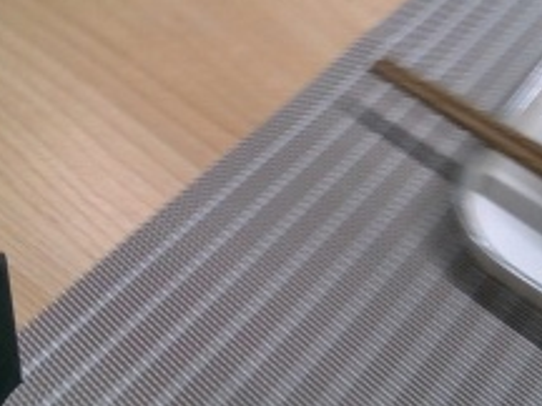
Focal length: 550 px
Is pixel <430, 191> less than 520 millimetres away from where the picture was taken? Yes
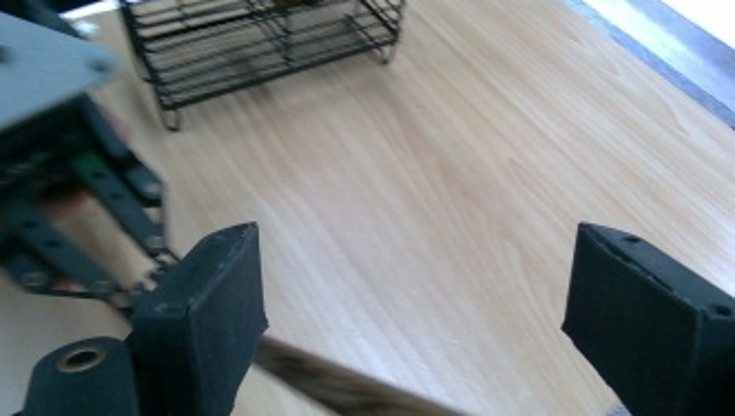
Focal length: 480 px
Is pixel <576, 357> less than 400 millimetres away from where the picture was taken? Yes
